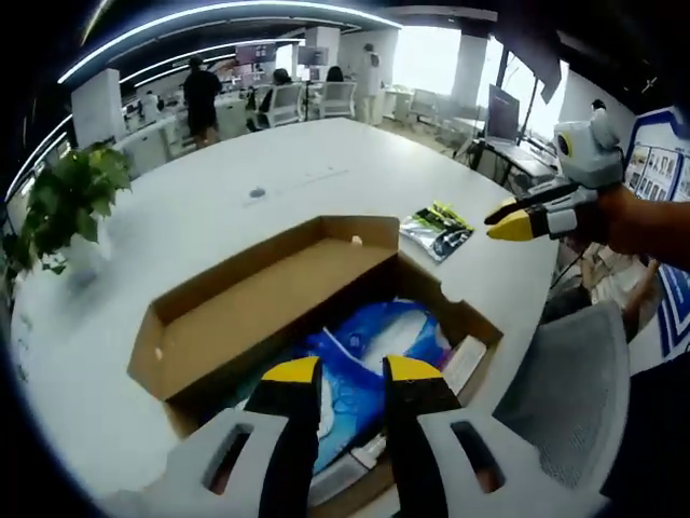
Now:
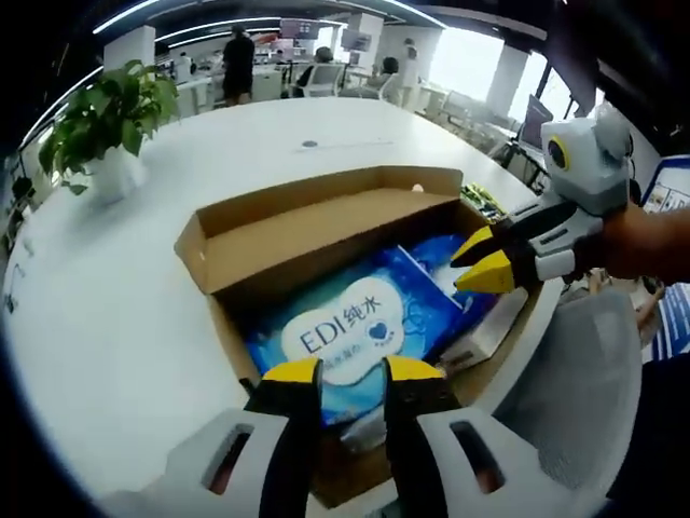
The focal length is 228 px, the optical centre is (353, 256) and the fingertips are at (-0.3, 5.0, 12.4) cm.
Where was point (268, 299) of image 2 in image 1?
[222, 383]
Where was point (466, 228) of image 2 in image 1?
[409, 283]
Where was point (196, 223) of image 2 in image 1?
[150, 318]
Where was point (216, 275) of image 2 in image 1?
[169, 379]
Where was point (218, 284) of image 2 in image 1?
[171, 390]
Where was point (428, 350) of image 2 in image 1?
[359, 428]
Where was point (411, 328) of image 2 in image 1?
[342, 408]
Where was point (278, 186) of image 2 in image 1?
[219, 264]
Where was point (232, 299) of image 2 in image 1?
[187, 396]
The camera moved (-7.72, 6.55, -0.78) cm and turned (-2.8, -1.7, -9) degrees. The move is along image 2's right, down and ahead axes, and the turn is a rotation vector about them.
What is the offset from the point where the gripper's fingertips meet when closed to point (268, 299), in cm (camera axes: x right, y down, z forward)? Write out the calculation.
Match in image 1: (222, 383)
Lens distortion: too large to triangulate
Estimated depth: about 17.2 cm
Right of the camera: about -6.8 cm
Down from the camera: about 3.4 cm
Offset = (right, down, depth) - fingertips = (-6.8, 3.4, 17.2) - (-0.3, 5.0, 12.4) = (-6.5, -1.6, 4.8) cm
Between the fingers? no
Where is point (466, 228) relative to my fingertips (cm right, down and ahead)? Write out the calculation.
Match in image 1: (409, 283)
Lens distortion: too large to triangulate
Estimated depth: about 26.8 cm
Right of the camera: about 14.6 cm
Down from the camera: about -3.7 cm
Offset = (right, down, depth) - fingertips = (14.6, -3.7, 26.8) - (-0.3, 5.0, 12.4) = (14.9, -8.7, 14.4) cm
Between the fingers? no
